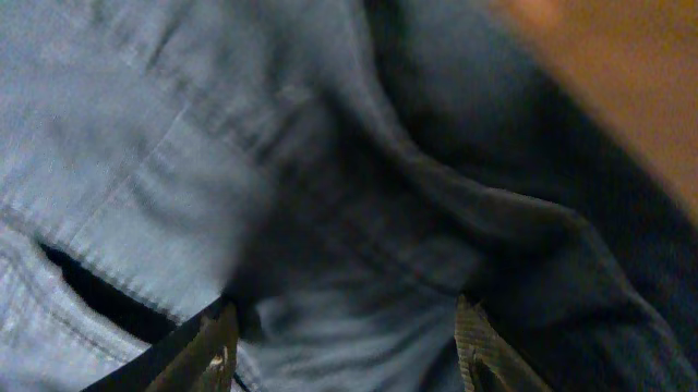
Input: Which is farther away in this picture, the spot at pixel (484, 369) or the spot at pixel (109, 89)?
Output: the spot at pixel (109, 89)
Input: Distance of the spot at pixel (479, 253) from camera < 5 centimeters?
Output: no
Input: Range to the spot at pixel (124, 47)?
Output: 10.8 centimeters
